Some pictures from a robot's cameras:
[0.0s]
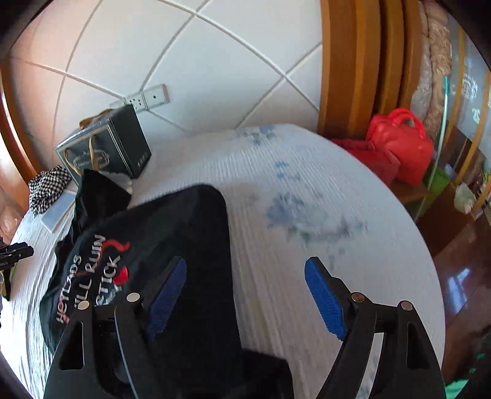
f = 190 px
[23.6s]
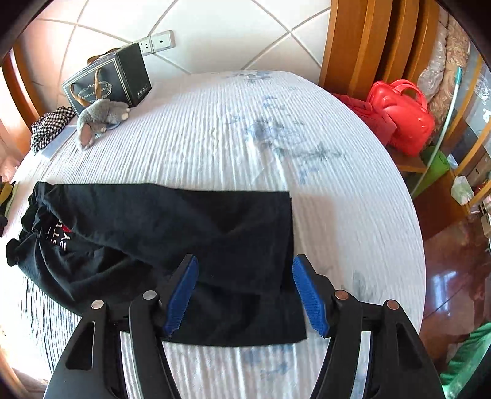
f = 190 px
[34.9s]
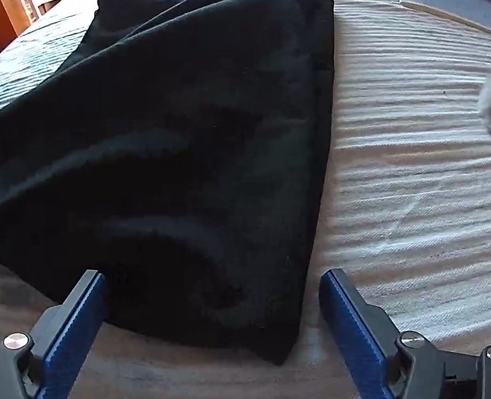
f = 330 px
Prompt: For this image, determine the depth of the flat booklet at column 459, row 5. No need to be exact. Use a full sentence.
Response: Judging by eye, the flat booklet at column 459, row 5 is 286 millimeters from the camera.

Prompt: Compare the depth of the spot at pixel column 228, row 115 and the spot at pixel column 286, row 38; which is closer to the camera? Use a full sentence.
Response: Between the spot at pixel column 228, row 115 and the spot at pixel column 286, row 38, the one closer to the camera is the spot at pixel column 228, row 115.

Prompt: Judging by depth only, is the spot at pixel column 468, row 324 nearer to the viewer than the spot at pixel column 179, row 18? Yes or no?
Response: yes

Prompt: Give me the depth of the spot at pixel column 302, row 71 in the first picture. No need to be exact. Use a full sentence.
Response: The distance between the camera and the spot at pixel column 302, row 71 in the first picture comes out to 550 millimeters.

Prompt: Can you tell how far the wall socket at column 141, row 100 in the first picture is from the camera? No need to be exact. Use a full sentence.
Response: The distance between the camera and the wall socket at column 141, row 100 in the first picture comes out to 550 millimeters.

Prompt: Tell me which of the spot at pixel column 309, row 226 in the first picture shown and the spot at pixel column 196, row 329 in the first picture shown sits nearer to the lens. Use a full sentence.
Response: Between the spot at pixel column 309, row 226 in the first picture shown and the spot at pixel column 196, row 329 in the first picture shown, the one that comes first in depth is the spot at pixel column 196, row 329 in the first picture shown.

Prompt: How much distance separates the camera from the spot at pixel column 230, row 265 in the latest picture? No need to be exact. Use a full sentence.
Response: Judging by eye, the spot at pixel column 230, row 265 in the latest picture is 117 millimeters from the camera.

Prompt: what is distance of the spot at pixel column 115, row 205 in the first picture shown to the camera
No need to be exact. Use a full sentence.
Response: The spot at pixel column 115, row 205 in the first picture shown lies at roughly 336 millimeters from the camera.

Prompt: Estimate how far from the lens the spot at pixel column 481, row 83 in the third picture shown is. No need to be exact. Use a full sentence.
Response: The distance between the lens and the spot at pixel column 481, row 83 in the third picture shown is 189 millimeters.

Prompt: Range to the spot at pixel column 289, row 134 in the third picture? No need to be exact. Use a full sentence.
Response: From where the picture was taken, the spot at pixel column 289, row 134 in the third picture is about 153 millimeters away.

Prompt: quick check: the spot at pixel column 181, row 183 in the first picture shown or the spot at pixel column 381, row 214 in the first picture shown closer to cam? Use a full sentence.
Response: Of the two, the spot at pixel column 181, row 183 in the first picture shown and the spot at pixel column 381, row 214 in the first picture shown, the one nearest the camera is the spot at pixel column 381, row 214 in the first picture shown.

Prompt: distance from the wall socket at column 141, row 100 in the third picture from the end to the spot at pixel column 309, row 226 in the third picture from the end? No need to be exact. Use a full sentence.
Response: The estimated distance from the spot at pixel column 309, row 226 in the third picture from the end to the wall socket at column 141, row 100 in the third picture from the end is 705 millimeters.

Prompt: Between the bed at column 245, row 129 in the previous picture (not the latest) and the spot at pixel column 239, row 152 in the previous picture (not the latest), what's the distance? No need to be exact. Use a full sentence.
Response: A string stretched from the bed at column 245, row 129 in the previous picture (not the latest) to the spot at pixel column 239, row 152 in the previous picture (not the latest) would measure 60 millimeters.

